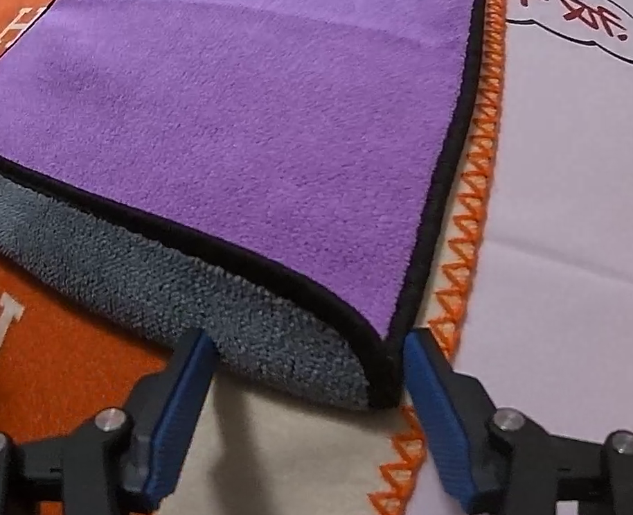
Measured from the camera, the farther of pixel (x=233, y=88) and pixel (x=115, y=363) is pixel (x=233, y=88).
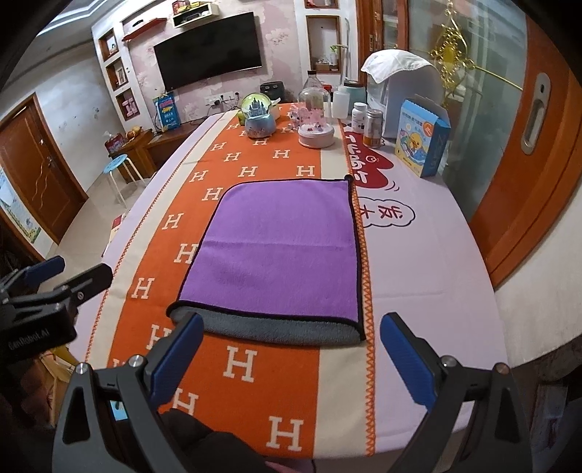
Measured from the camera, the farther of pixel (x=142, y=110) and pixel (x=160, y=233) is pixel (x=142, y=110).
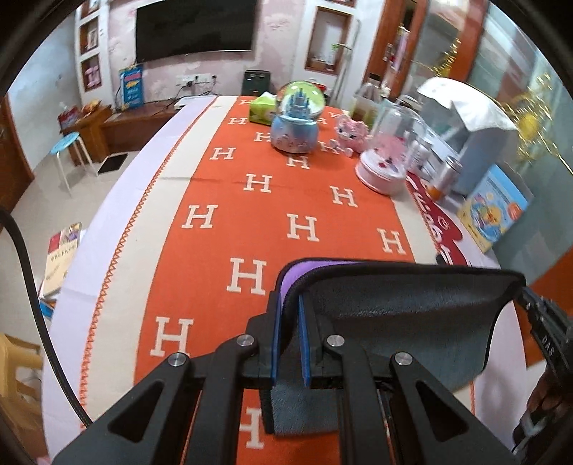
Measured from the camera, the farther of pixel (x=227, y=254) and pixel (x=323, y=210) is pixel (x=323, y=210).
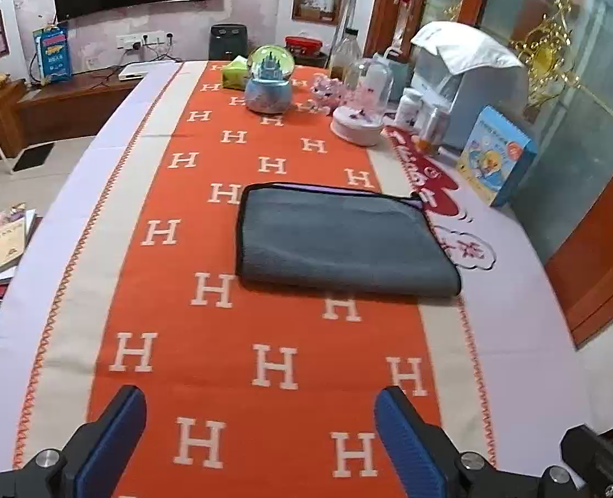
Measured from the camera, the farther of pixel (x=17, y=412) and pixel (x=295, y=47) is pixel (x=295, y=47).
